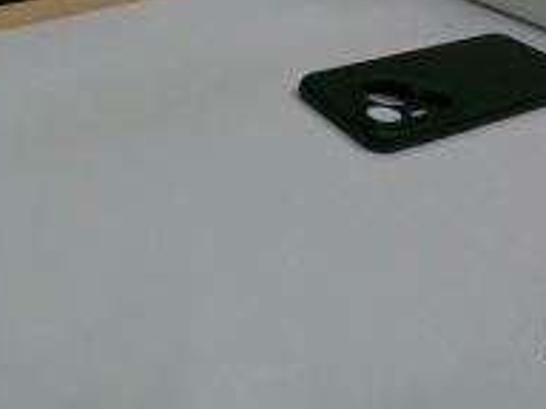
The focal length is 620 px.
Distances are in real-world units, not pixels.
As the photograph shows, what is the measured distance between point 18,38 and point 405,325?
1.025 feet

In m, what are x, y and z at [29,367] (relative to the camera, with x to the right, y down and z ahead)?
(-0.080, 0.054, 0.194)

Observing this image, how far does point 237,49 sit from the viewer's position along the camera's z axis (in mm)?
401

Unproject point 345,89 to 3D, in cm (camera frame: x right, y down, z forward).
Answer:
(3.8, -6.3, 34.4)

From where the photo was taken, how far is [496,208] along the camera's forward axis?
11.29 inches

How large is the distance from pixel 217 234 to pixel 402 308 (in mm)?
78

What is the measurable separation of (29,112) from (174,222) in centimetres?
12.2

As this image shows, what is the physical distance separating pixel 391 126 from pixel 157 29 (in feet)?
0.618

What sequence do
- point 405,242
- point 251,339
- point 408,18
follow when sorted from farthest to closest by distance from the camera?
point 408,18, point 405,242, point 251,339

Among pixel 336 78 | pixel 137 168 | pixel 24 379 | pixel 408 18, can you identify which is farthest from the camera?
pixel 408 18

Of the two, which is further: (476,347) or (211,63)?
(211,63)

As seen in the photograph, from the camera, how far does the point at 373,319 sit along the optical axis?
22.7 cm

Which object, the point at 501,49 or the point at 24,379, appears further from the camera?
the point at 501,49

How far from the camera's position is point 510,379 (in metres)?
0.213

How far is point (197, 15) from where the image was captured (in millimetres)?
440

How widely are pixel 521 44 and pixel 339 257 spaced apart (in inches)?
9.59

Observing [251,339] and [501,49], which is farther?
[501,49]

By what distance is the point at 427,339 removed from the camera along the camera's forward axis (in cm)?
22.2

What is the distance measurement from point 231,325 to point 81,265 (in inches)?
2.54

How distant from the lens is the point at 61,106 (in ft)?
1.069

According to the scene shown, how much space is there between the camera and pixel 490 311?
0.237 meters

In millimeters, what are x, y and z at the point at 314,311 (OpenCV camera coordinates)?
(14, 39, 228)

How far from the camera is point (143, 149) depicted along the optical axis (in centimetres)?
30.1
